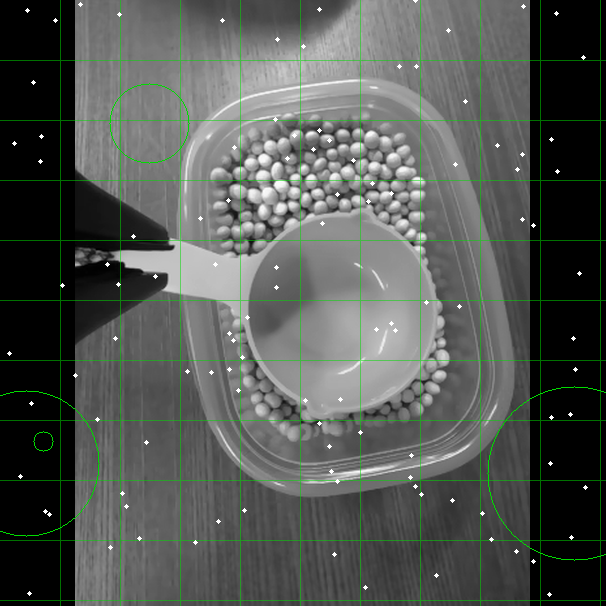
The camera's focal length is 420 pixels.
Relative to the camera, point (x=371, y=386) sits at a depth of 16.3 centimeters.
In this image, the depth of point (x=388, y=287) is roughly 17.5 centimeters.
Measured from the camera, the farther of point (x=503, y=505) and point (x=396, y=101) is point (x=503, y=505).
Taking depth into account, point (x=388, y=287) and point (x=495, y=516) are 13.6 centimeters apart.
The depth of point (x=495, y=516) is 22.2 centimeters.
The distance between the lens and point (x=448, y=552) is 22.0 centimeters.
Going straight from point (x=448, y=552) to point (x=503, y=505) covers 3.6 centimeters.
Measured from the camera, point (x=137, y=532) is 21.9 centimeters away.
